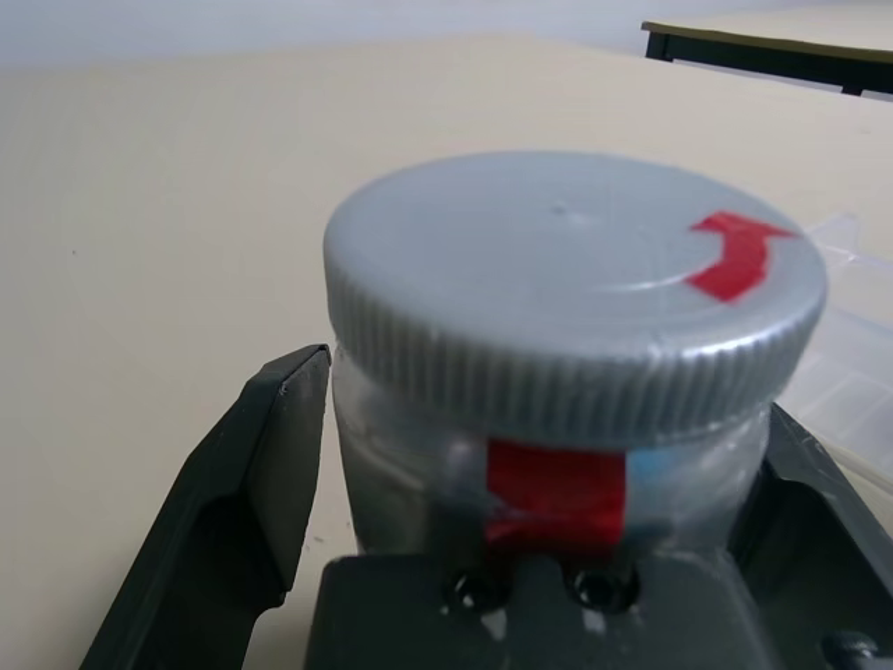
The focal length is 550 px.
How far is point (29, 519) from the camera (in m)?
0.154
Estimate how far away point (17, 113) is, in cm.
47.6
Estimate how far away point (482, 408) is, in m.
0.061
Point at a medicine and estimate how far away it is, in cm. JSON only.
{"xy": [606, 432], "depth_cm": 6.0}
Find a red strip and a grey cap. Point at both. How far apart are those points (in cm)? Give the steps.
Red strip: pixel (563, 496), depth ≈ 6.3 cm
Grey cap: pixel (588, 348), depth ≈ 5.6 cm
Offset in the image plane ≈ 1.7 cm
Depth offset = 6.3 - 5.6 = 0.7 cm
Distance = √(offset in the image plane² + depth offset²) = √(1.7² + 0.7²) = 1.8 cm
